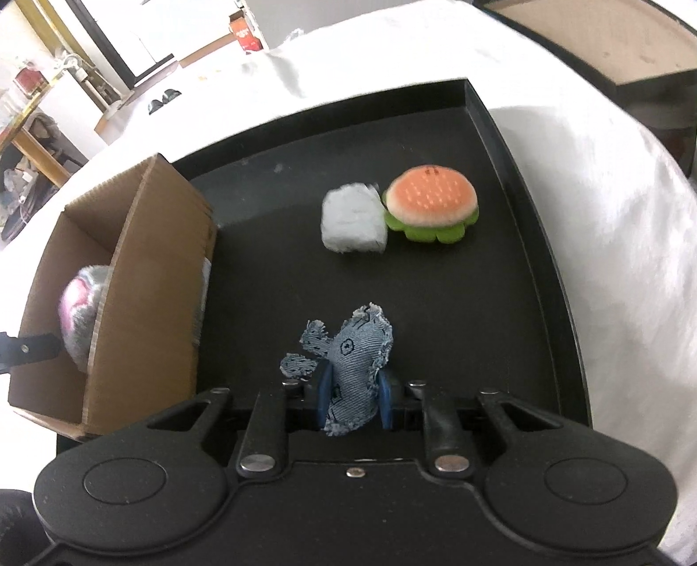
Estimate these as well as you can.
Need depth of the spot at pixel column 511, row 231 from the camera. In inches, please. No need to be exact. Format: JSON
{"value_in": 8}
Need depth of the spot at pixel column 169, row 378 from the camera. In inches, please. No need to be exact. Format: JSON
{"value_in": 7}
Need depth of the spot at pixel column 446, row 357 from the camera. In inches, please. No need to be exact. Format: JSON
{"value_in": 7}
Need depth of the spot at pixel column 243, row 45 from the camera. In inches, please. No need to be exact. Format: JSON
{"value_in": 60}
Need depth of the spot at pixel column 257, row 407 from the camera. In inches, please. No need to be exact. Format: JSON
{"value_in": 3}
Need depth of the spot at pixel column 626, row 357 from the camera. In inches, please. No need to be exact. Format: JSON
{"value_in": 5}
